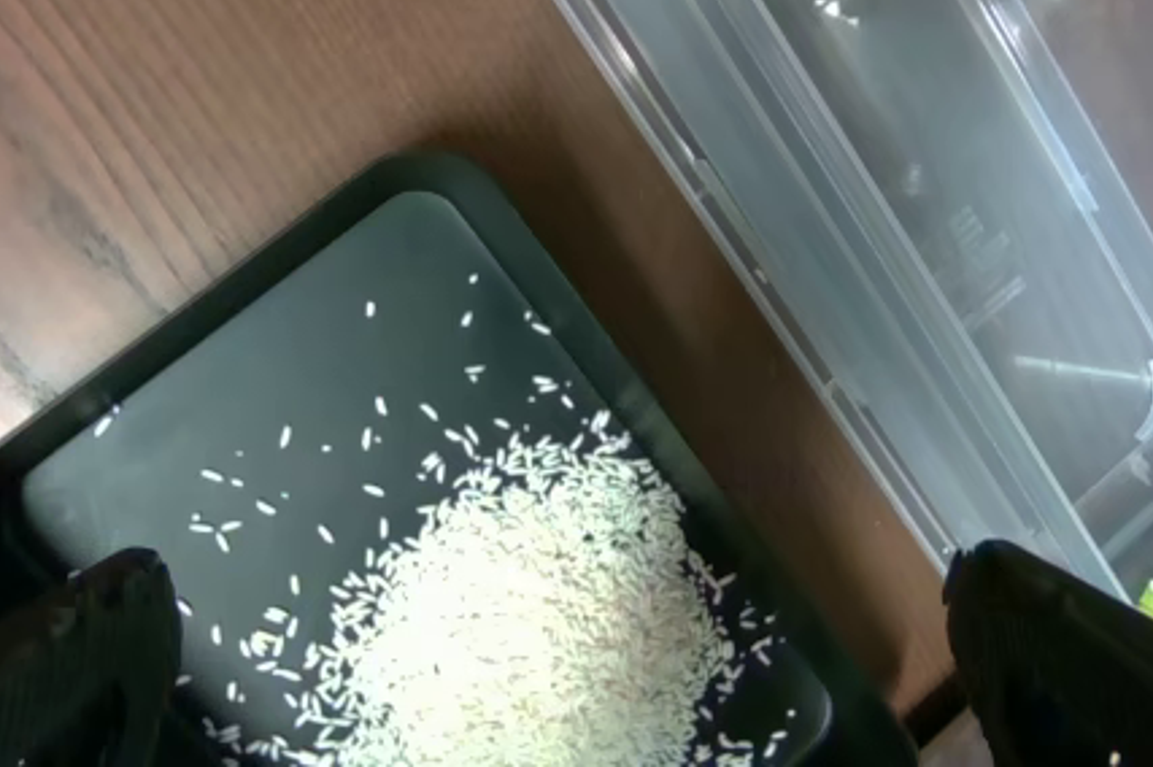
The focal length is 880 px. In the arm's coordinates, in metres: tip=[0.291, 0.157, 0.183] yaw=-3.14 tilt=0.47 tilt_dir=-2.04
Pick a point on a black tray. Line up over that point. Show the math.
Black tray: pixel (271, 357)
Going straight down, the gripper lands at: (416, 363)
Gap right in the image ≈ -0.045 m
Gap up in the image ≈ 0.002 m
Image right, in the arm's axes = (cos(yaw), sin(yaw)) = (cos(-3.14), sin(-3.14)) = (-1.000, -0.002)
Image up, in the arm's axes = (-sin(yaw), cos(yaw)) = (0.002, -1.000)
Move = gap right × image right + gap up × image up = -0.045 × (-1.000, -0.002) + 0.002 × (0.002, -1.000) = (0.045, -0.002) m
Target = tip + move = (0.291, 0.157) + (0.045, -0.002) = (0.336, 0.155) m
Distance to move = √(0.045² + (-0.002)²) = 0.045 m
Lined up before moving (within 0.02 m)? 0.045 ≥ 0.02, so no
